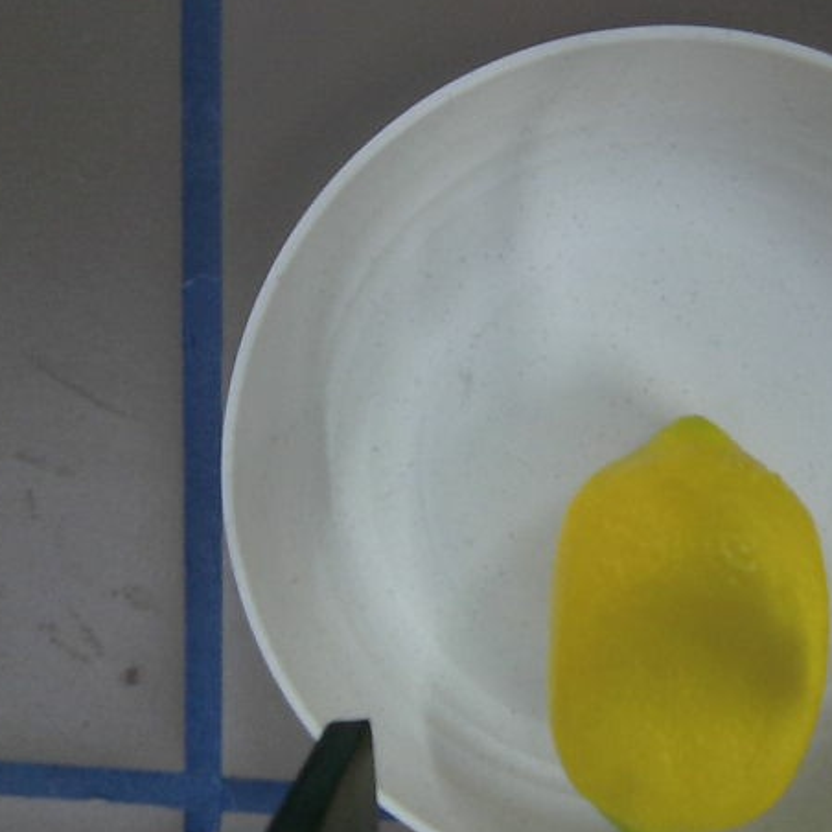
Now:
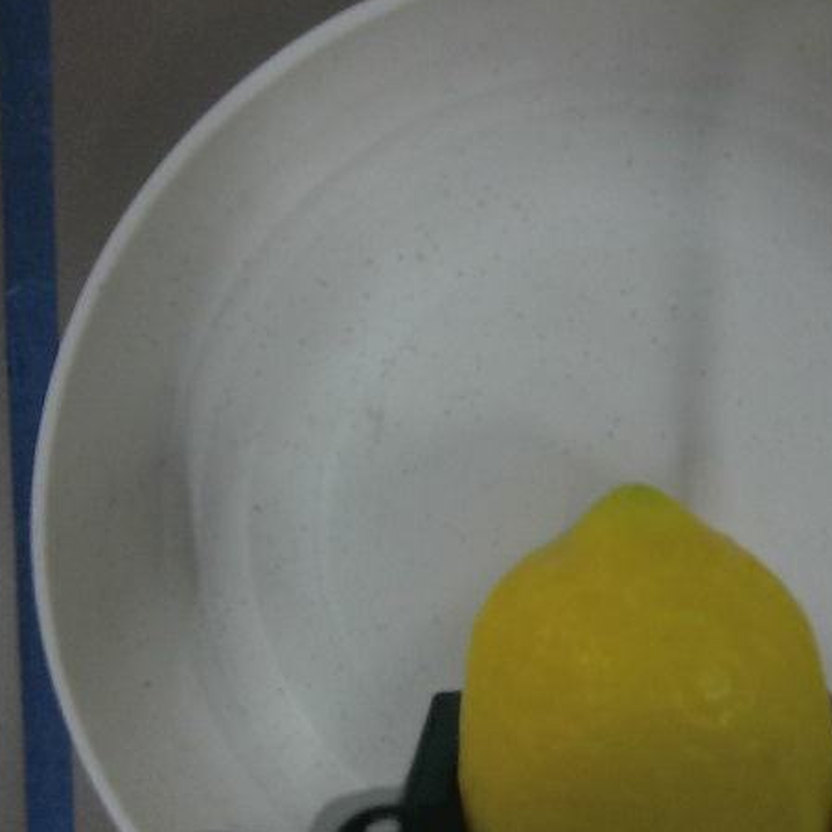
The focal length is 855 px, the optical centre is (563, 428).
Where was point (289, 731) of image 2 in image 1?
[397, 622]
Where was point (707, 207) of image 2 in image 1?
[719, 217]
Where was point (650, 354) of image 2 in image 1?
[676, 329]
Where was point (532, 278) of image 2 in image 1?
[586, 272]
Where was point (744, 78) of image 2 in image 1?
[746, 121]
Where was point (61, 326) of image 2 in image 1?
[224, 311]
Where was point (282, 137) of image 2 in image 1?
[406, 167]
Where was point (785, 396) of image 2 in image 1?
[779, 361]
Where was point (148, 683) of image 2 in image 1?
[296, 579]
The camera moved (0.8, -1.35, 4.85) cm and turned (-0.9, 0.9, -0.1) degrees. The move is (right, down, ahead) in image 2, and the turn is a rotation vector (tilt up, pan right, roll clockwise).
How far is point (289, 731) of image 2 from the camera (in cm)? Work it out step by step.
Match in image 1: (397, 622)
Lens distortion: small
Corrected for the turn = (397, 622) rotated by (0.9, -0.9, 0.1) degrees = (383, 608)
Shift in y = 608 − 731 = -123 px
Pixels from centre = 608 − 428 = 180 px
Depth = (focal length × move down − pixels from centre × move ahead) ÷ shift = (855 × (-1.35) − 180 × 4.85) ÷ (-123) = (-1154.25 − 873) ÷ (-123) = -2027.25 ÷ (-123) = 16.5 cm
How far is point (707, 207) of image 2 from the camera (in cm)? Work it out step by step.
Match in image 1: (719, 217)
Lens distortion: small
Corrected for the turn = (719, 217) rotated by (0.9, -0.9, 0.1) degrees = (706, 204)
Shift in y = 204 − 207 = -3 px, too small to triangulate
Depth by eye ≈ 15.3 cm
